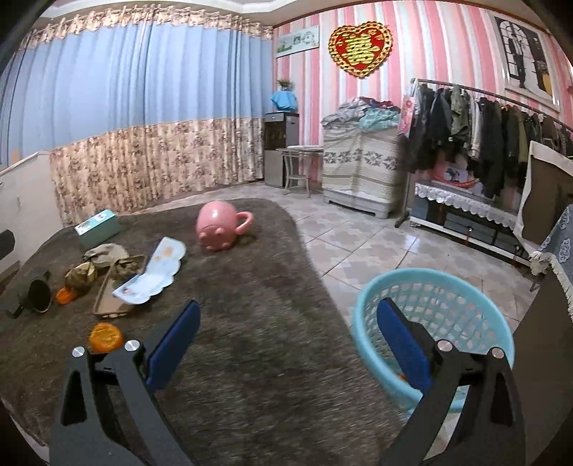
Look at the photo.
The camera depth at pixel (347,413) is 0.13 metres.
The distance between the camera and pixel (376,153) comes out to 1.75 metres.
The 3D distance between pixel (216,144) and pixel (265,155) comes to 0.71 metres.
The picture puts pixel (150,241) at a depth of 0.39 metres.
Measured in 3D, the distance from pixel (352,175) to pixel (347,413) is 2.06 metres.
